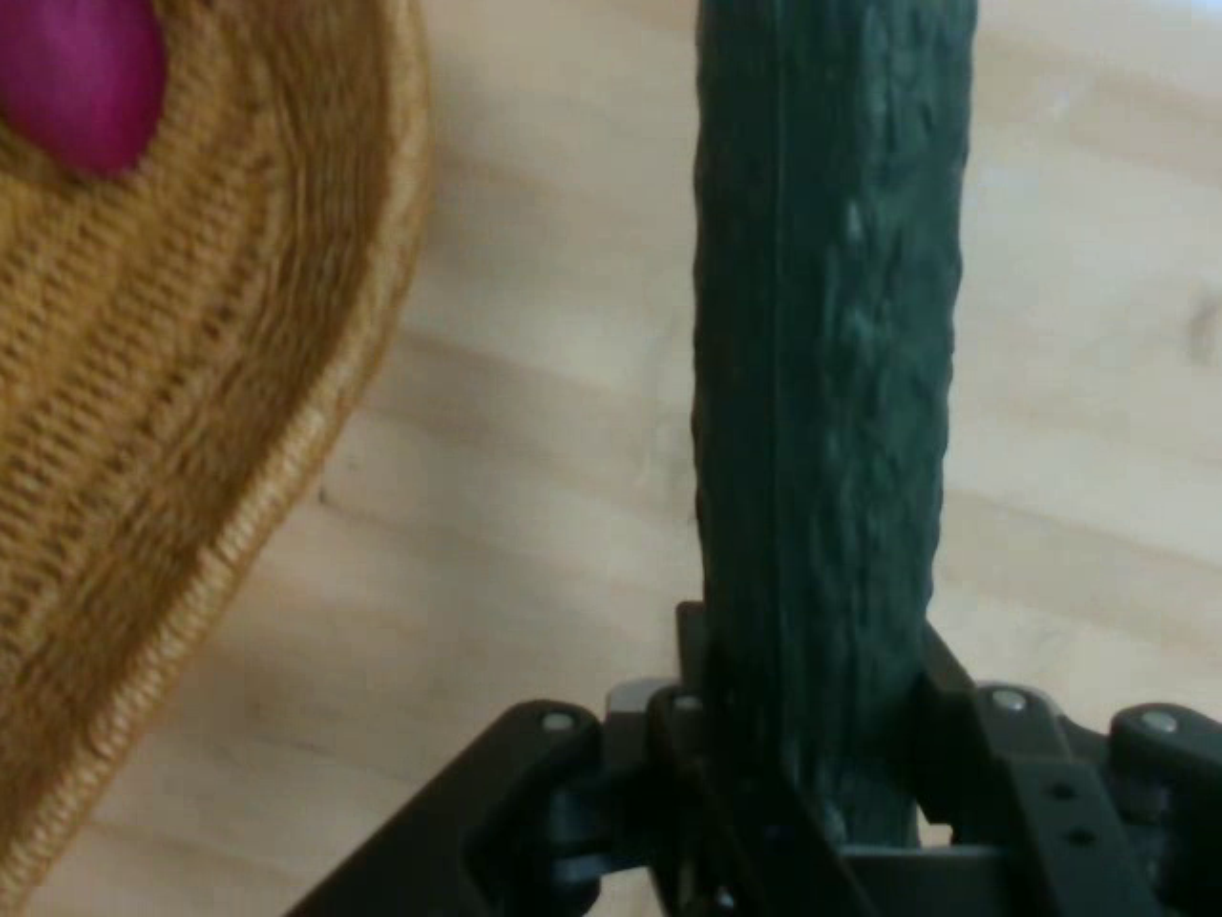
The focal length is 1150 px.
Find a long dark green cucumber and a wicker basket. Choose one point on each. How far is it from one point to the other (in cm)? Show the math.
Long dark green cucumber: at (831, 381), depth ≈ 13.3 cm
Wicker basket: at (170, 480), depth ≈ 28.4 cm
Difference in the image plane ≈ 13.4 cm
Depth difference = 28.4 - 13.3 = 15.1 cm
Straight-line distance = sqrt(difference in the image plane^2 + depth difference^2) = sqrt(13.4^2 + 15.1^2) = 20.2 cm
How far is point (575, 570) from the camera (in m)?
0.297
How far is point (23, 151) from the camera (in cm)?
28.8
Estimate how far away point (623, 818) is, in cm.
13.4
